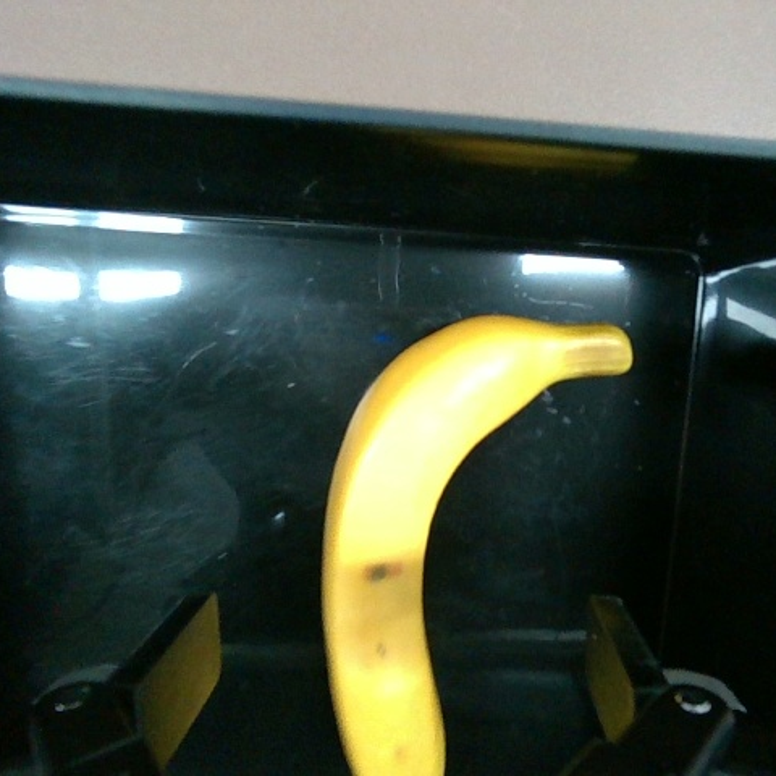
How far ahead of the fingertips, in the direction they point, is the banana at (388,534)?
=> 0.030 m.
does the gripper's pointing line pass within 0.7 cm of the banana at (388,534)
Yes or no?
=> No.
